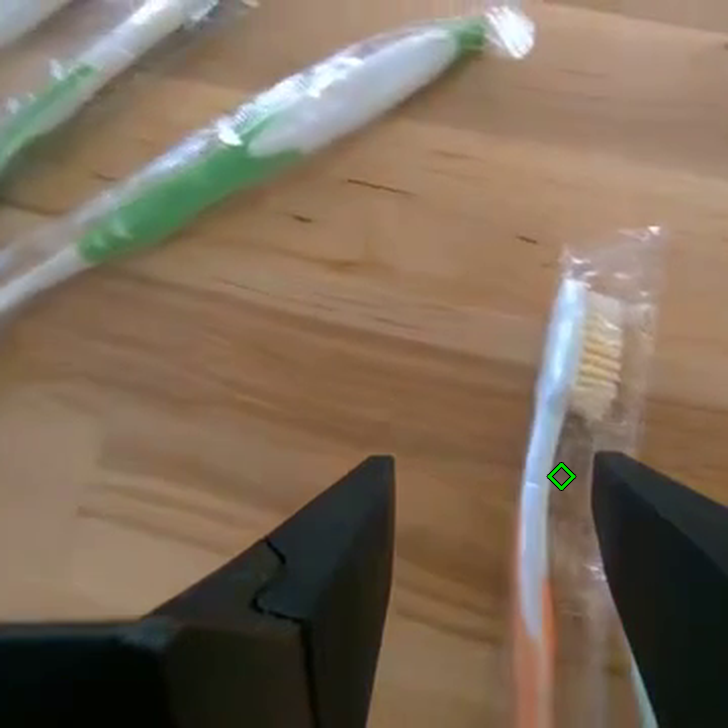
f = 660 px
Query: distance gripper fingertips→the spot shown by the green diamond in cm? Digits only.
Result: 3.5
